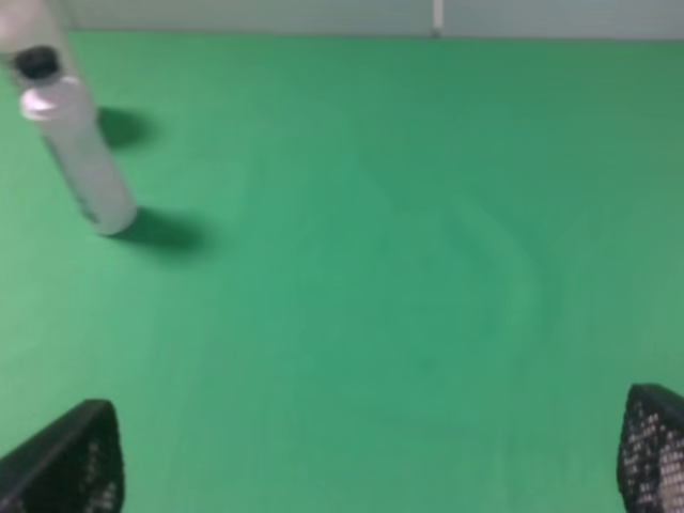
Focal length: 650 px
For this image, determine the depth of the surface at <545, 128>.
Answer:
22.4 in
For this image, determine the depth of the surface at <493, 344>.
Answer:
16.8 in
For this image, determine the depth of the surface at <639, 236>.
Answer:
18.9 in
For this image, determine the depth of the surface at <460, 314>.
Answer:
17.5 in
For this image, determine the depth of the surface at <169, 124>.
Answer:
24.2 in
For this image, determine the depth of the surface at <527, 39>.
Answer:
26.0 in
